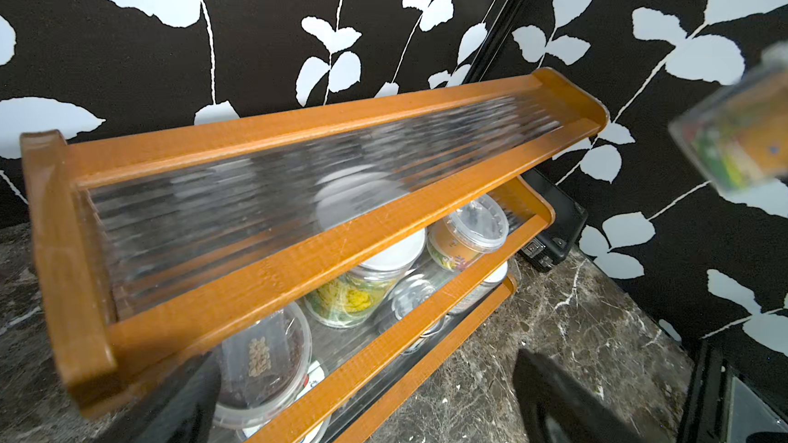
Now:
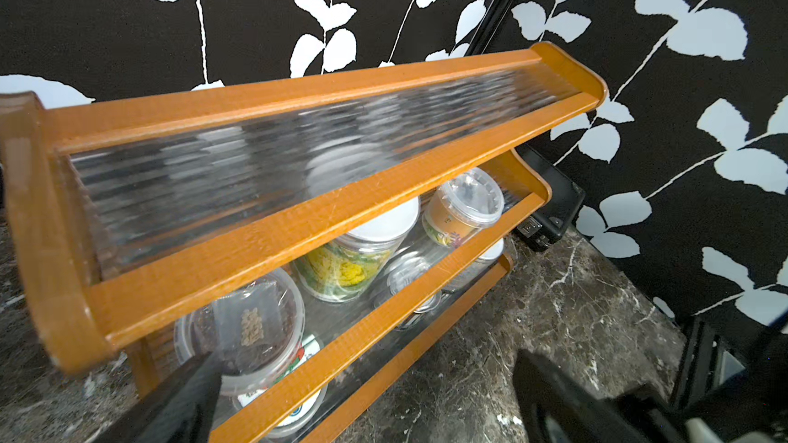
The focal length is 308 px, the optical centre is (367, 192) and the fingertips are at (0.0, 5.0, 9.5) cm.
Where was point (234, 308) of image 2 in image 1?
[241, 337]
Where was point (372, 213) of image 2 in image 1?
[381, 246]
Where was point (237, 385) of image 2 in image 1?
[244, 418]
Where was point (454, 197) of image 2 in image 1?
[459, 221]
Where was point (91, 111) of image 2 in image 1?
[111, 147]
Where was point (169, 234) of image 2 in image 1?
[183, 270]
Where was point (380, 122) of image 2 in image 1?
[386, 151]
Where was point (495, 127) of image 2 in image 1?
[499, 155]
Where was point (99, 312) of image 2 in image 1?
[118, 354]
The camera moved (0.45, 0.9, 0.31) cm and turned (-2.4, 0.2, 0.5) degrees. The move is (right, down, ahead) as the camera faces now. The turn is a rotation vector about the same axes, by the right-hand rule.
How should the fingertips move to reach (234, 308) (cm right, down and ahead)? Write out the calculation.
Match in image 1: (241, 337)
Lens distortion: small, but non-square pixels can throw off triangulation
Depth by eye ≈ 18.2 cm
Right of the camera ≈ -7.9 cm
Down from the camera ≈ 6.4 cm
From the fingertips = (right, down, depth) - fingertips = (-7.9, 6.4, 18.2) - (0.0, 5.0, 9.5) = (-7.9, 1.4, 8.7) cm
Would closing now pinch that exact spot? no
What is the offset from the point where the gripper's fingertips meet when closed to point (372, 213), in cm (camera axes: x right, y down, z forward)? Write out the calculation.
Match in image 1: (381, 246)
Lens distortion: small, but non-square pixels can throw off triangulation
Depth by eye ≈ 15.6 cm
Right of the camera = (x - centre x) * depth / focal length = (372 - 367) * 15.6 / 308 = 0.3 cm
Down from the camera = (y - centre y) * depth / focal length = (213 - 192) * 15.6 / 308 = 1.1 cm
From the fingertips = (right, down, depth) - fingertips = (0.3, 1.1, 15.6) - (0.0, 5.0, 9.5) = (0.3, -3.9, 6.1) cm
Would closing now pinch that exact spot? no
